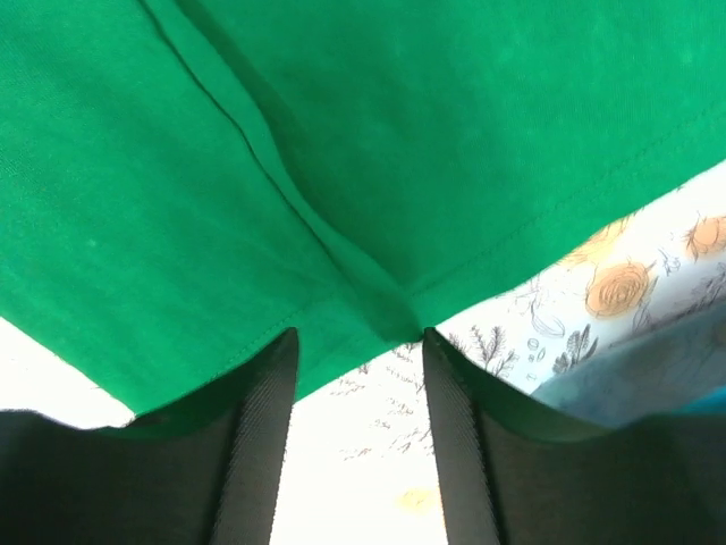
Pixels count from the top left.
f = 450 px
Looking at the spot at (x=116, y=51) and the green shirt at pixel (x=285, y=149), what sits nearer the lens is the spot at (x=116, y=51).
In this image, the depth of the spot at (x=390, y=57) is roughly five inches.
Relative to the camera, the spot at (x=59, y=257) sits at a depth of six inches.
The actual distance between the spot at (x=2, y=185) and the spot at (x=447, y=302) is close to six inches.
